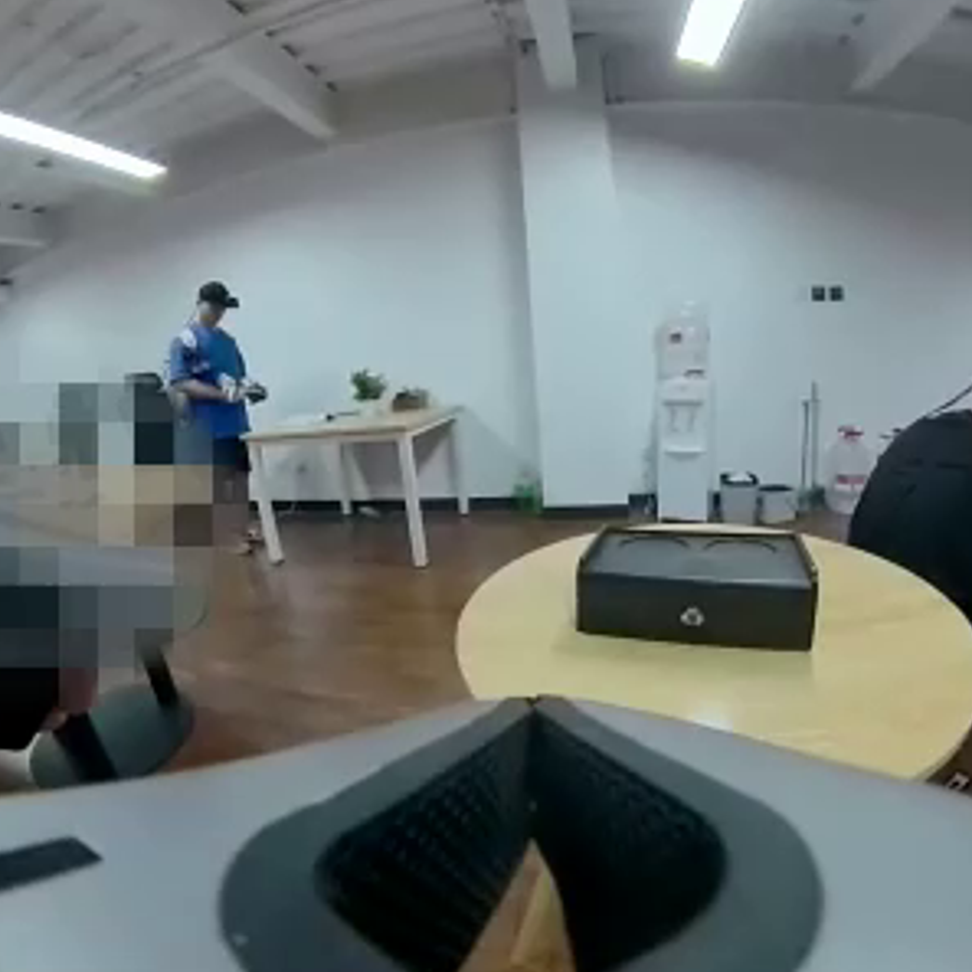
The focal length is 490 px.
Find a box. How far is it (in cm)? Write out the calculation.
Location: (692, 584)
Edges: (576, 578), (815, 593)
Size in pixels = sqrt((815 - 576)**2 + (593 - 578)**2) = 239 px
Physical size ~ 24.2 cm
Distance = focal length * physical size / size in pixels = 490 * 24.2 / 239 = 49.6 cm
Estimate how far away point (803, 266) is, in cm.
273.9
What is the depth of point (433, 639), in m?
1.87
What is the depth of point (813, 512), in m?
2.88
